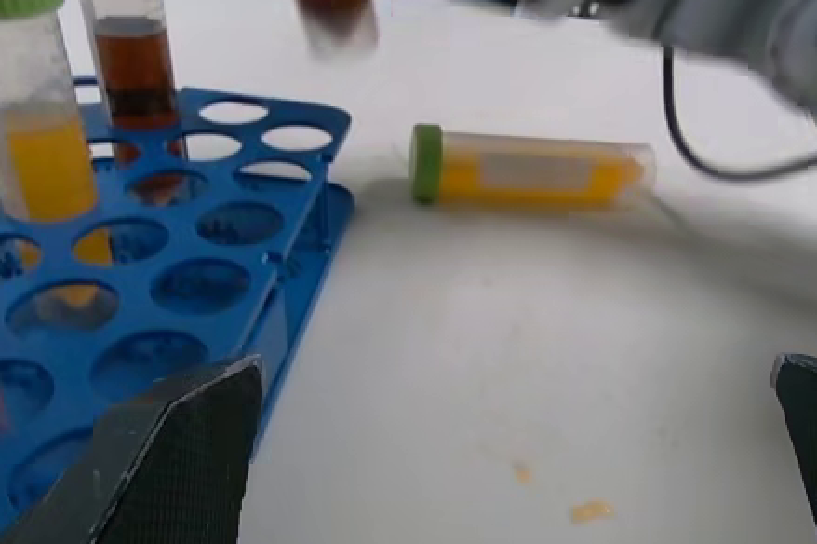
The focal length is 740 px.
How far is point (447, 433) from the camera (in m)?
0.233
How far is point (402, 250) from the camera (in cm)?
31.5
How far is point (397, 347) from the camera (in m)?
0.264
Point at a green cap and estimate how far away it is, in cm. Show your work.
Location: (427, 164)
Endpoints: (426, 125), (426, 202)
Apparent size = 202 - 125 = 77 px
True size: about 3.5 cm
Distance from the camera = focal length * true size / apparent size = 740 * 3.5 / 77 = 33.6 cm
